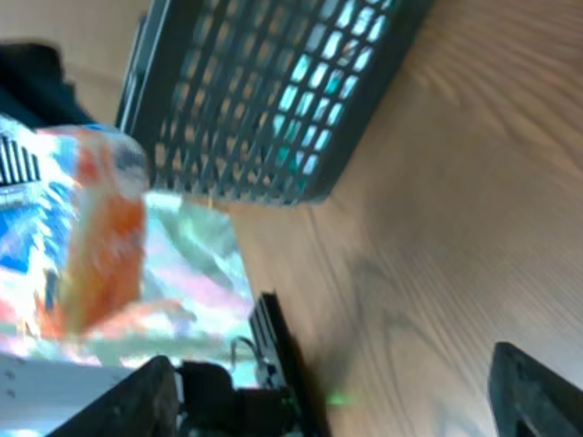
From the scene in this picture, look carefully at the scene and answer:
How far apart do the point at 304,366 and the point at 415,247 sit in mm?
246

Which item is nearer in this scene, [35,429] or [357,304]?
[35,429]

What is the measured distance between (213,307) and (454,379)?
0.938m

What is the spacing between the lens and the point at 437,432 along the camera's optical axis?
372 mm

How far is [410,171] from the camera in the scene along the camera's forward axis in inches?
18.99

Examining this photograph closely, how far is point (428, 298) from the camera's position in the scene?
417mm

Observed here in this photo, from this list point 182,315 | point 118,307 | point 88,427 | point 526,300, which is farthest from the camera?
point 182,315

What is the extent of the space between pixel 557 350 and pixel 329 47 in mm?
375

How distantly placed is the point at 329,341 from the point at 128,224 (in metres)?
0.432

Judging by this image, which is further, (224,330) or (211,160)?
(224,330)

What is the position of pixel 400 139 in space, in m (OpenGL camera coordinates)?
(0.126, 0.091, -0.511)

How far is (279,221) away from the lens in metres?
0.772

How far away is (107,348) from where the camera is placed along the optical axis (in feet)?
3.864

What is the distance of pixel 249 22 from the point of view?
1.502ft

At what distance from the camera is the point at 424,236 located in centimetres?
44.0

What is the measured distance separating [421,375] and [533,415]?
1.176 ft

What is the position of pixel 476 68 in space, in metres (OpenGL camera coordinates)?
(0.179, 0.145, -0.424)

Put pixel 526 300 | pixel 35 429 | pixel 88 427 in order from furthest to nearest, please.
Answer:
pixel 35 429
pixel 526 300
pixel 88 427

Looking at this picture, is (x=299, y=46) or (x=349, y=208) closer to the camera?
(x=299, y=46)

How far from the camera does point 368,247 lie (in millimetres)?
522

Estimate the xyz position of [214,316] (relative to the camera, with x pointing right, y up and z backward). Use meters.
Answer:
(-0.208, -0.269, -1.245)

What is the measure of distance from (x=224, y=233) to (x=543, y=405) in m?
1.129

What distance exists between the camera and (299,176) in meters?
0.594
